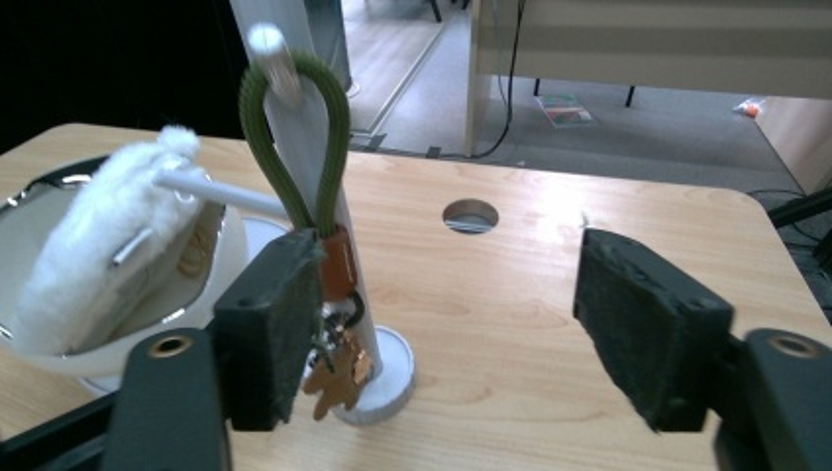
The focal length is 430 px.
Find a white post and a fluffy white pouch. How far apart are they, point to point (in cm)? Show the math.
White post: pixel (299, 177), depth ≈ 14.4 cm
Fluffy white pouch: pixel (93, 256), depth ≈ 17.5 cm
Difference in the image plane ≈ 9.8 cm
Depth difference = 17.5 − 14.4 = 3.1 cm
Straight-line distance = √(difference in the image plane² + depth difference²) = √(9.8² + 3.1²) = 10.3 cm
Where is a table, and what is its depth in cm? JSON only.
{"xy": [469, 214], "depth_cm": 39.9}
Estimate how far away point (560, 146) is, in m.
1.653
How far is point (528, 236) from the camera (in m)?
0.356
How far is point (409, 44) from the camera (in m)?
2.582
